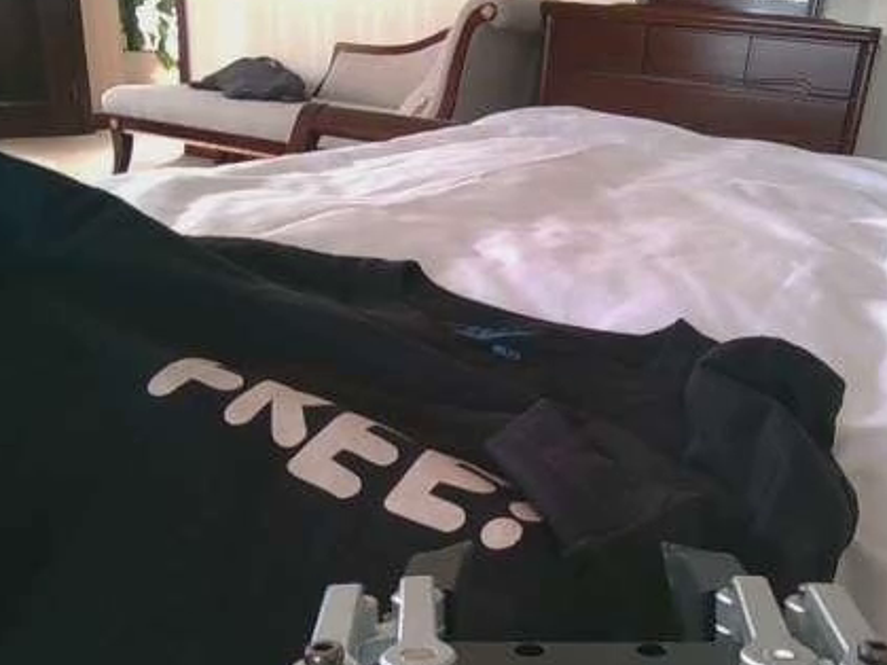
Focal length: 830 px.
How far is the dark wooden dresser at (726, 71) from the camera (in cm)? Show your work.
Real size ~ 112.9 cm
Endpoints: (546, 44), (866, 92)
Apparent size = sqrt((866 - 546)**2 + (92 - 44)**2) = 324 px
Depth = focal length * real size / apparent size = 830 * 112.9 / 324 = 289.2 cm
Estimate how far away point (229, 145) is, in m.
3.393
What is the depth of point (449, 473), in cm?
30.4
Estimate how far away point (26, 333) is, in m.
0.343
